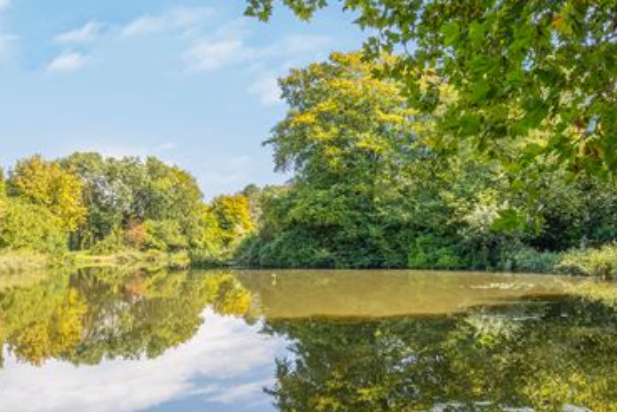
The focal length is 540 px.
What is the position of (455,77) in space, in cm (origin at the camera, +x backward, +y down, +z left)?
(-307, -72, -84)

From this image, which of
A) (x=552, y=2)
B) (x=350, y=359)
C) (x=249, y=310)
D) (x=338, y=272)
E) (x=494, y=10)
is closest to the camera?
(x=552, y=2)

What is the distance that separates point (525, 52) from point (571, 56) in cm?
16

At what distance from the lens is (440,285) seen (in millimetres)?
18319

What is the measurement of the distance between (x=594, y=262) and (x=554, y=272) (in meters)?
2.24

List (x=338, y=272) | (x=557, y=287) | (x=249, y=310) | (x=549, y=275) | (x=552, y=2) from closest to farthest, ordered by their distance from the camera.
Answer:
(x=552, y=2) < (x=249, y=310) < (x=557, y=287) < (x=549, y=275) < (x=338, y=272)

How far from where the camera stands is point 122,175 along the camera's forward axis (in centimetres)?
4936

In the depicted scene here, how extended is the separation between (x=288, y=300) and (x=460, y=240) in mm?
12809

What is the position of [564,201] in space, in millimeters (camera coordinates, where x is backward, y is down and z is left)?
(-22172, -144, -10569)

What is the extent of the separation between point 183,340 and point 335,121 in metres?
18.8

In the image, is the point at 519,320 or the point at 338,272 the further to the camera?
the point at 338,272

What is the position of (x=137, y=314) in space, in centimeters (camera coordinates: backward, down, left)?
(-1389, 280, 438)

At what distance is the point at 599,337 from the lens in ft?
29.8

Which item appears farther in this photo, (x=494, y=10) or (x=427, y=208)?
(x=427, y=208)

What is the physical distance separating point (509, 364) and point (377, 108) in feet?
67.4

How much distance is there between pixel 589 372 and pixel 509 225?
20.4 feet

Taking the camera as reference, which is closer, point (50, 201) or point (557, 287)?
point (557, 287)

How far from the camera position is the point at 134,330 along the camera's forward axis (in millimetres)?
11446

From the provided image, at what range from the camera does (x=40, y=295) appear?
1795cm

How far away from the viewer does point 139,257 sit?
42105 millimetres

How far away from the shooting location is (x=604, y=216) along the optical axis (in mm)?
22899

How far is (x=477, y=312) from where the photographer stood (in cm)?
1219

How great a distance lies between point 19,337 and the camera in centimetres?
1058
